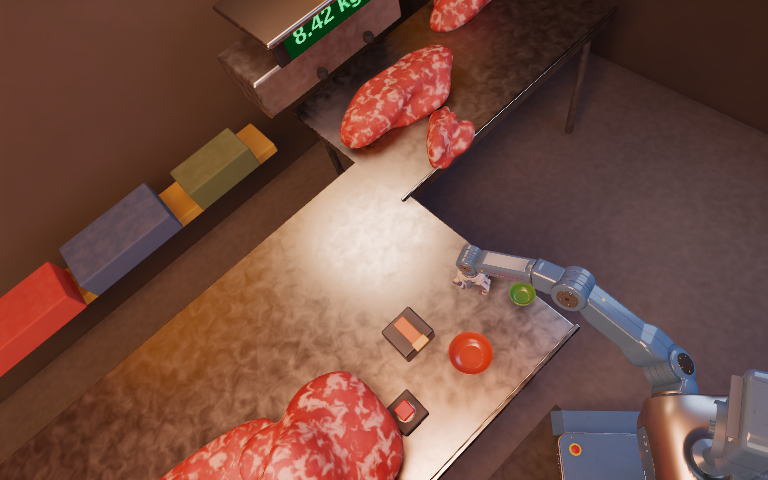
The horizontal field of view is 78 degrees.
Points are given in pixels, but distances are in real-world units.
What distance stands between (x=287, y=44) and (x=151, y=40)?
0.76 meters

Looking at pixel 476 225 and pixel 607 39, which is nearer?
pixel 476 225

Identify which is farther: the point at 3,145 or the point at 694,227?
the point at 694,227

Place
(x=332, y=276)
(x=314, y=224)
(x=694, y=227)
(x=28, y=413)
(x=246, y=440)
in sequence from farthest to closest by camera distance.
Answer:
1. (x=28, y=413)
2. (x=694, y=227)
3. (x=314, y=224)
4. (x=332, y=276)
5. (x=246, y=440)

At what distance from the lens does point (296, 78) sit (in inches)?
88.42

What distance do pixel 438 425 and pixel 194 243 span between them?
7.568ft

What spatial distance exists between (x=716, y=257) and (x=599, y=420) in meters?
1.16

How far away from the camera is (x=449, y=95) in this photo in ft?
7.46

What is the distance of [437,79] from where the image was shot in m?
2.18

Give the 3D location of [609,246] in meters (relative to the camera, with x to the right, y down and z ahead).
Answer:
(1.262, 0.036, 2.670)

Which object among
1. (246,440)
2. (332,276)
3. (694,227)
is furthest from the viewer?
(694,227)

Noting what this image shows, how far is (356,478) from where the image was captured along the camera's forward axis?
4.494ft

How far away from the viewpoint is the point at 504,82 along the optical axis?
2.24m

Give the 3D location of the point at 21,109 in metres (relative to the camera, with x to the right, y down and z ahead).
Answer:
(-1.594, -0.574, 2.099)

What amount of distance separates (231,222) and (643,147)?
8.869 feet

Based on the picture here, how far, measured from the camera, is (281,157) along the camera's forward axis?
3326mm

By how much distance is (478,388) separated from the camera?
1620mm

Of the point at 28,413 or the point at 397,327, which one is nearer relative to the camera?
the point at 397,327

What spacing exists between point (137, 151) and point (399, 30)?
5.111 ft

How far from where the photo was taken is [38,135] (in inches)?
86.87

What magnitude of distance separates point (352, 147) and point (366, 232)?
434mm

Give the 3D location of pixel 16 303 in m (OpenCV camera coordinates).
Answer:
(-1.585, 0.274, 2.058)

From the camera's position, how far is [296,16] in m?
1.94
